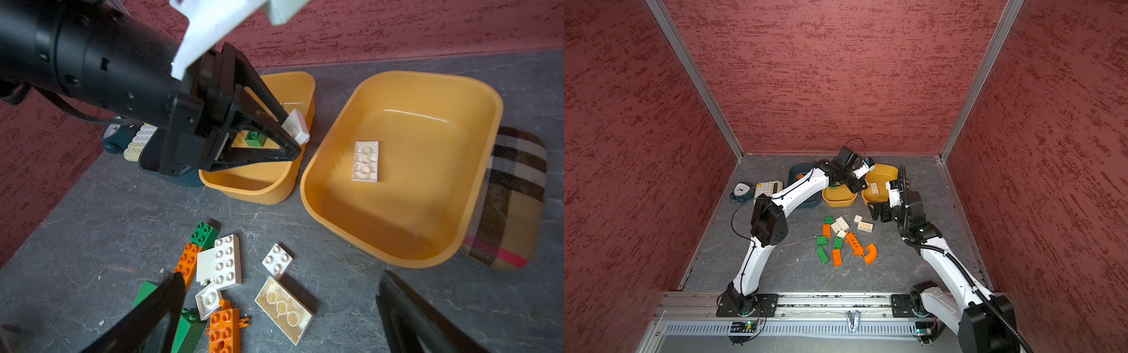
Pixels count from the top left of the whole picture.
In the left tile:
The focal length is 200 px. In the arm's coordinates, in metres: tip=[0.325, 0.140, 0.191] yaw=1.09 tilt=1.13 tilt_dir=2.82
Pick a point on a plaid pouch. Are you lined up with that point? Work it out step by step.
Plaid pouch: pixel (513, 195)
Going straight down, the gripper lands at: (328, 312)
Offset right in the image ~ 0.201 m
Offset up in the image ~ 0.087 m
Image right, in the arm's axes = (cos(yaw), sin(yaw)) = (cos(1.09), sin(1.09)) = (0.462, 0.887)
Image up, in the arm's axes = (-sin(yaw), cos(yaw)) = (-0.887, 0.462)
Move = offset right * image right + offset up * image up = 0.201 * (0.462, 0.887) + 0.087 * (-0.887, 0.462) = (0.016, 0.218) m
New position = tip + move = (0.325, 0.140) + (0.016, 0.218) = (0.341, 0.358) m
Distance to move = sqrt(0.016**2 + 0.218**2) = 0.219 m
Lined up (within 0.02 m)? 0.219 >= 0.02, so no
